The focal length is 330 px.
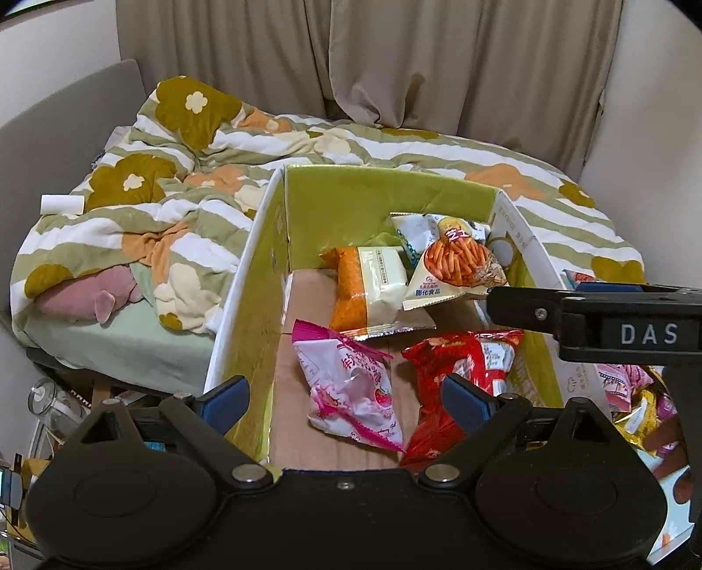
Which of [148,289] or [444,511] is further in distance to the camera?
[148,289]

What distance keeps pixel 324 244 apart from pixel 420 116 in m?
1.129

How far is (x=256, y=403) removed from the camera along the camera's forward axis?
23.4 centimetres

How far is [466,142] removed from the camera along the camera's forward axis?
110.0 cm

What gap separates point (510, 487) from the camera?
0.168 ft

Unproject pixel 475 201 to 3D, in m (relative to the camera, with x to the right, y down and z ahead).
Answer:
(0.144, -0.116, 0.334)

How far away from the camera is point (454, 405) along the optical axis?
0.408ft

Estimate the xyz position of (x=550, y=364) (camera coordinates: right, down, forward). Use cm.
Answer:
(16.8, 5.0, 23.0)

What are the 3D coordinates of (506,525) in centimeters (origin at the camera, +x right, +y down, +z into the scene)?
(2.8, 3.8, 4.2)

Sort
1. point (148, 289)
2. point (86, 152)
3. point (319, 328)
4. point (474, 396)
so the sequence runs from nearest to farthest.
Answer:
point (474, 396) → point (319, 328) → point (148, 289) → point (86, 152)

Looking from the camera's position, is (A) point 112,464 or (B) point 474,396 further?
(B) point 474,396

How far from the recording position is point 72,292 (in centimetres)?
51.4

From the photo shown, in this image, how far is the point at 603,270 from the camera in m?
0.716

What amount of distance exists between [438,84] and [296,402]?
4.270ft

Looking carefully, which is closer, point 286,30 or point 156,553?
point 156,553

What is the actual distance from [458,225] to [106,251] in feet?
2.194

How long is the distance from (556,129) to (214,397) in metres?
1.659

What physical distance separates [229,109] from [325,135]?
0.339 meters

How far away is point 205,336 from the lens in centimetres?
57.5

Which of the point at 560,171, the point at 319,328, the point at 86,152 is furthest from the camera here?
the point at 560,171

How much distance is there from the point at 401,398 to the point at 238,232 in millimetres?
505

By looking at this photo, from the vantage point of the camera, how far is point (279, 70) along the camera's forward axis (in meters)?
1.084

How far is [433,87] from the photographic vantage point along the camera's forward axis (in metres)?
1.053
